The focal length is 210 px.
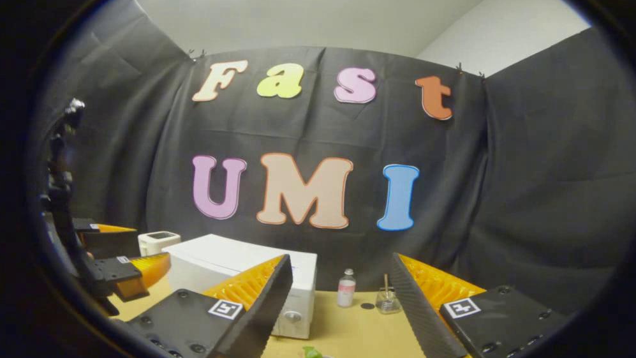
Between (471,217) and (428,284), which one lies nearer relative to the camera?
(428,284)

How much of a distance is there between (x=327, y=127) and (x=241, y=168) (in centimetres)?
42.2

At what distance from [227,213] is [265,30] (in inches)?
82.18

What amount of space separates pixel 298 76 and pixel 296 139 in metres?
0.387

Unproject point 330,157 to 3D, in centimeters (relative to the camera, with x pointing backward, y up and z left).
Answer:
(-84.8, 10.3, -5.3)

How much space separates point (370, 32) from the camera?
1596 millimetres

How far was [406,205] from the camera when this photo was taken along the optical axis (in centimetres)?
80.2

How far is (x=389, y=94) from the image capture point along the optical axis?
858 millimetres

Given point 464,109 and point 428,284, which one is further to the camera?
point 464,109

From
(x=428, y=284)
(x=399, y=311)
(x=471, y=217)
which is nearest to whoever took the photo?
(x=428, y=284)

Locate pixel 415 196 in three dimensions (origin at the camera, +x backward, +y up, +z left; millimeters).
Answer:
(-807, -89, -419)

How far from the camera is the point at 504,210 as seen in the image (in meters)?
0.577

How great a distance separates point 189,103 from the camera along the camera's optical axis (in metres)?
0.910

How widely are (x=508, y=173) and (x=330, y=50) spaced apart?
116.0cm

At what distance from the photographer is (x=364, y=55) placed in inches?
36.05

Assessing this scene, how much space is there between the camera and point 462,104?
801 mm

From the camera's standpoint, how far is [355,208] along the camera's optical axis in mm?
813

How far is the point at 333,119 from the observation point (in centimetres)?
86.9

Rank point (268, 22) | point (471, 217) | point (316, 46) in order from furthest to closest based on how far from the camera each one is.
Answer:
point (268, 22), point (316, 46), point (471, 217)

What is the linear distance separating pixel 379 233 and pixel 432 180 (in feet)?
1.177

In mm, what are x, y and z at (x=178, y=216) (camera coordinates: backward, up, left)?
(-838, -216, 711)

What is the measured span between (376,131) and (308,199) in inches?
17.51

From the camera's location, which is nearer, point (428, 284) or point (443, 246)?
point (428, 284)
